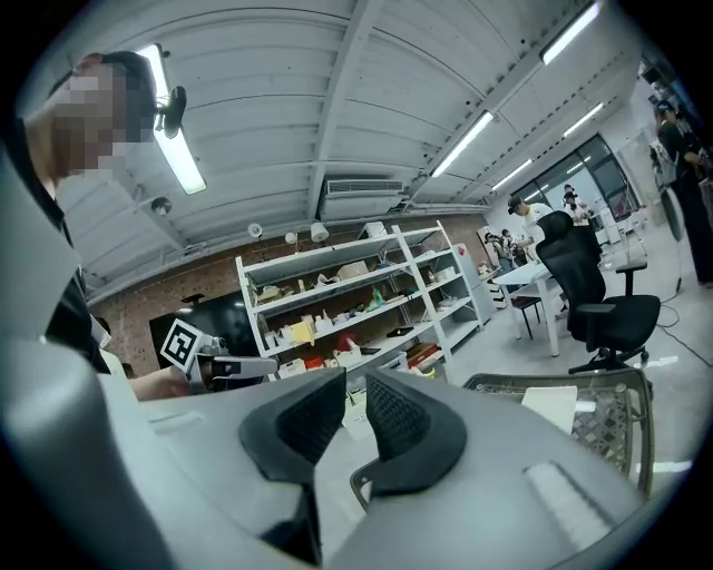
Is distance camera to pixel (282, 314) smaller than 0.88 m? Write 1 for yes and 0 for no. 0
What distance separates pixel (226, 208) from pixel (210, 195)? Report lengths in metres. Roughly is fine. 0.3 m.
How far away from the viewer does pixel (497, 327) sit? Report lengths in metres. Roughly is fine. 2.1 m.
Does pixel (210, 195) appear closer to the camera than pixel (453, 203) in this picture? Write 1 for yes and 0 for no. 1
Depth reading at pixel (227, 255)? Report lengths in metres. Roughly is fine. 2.0 m.
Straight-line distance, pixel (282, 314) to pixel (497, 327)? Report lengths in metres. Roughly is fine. 3.2 m.
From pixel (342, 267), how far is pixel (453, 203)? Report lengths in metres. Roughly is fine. 4.1 m.
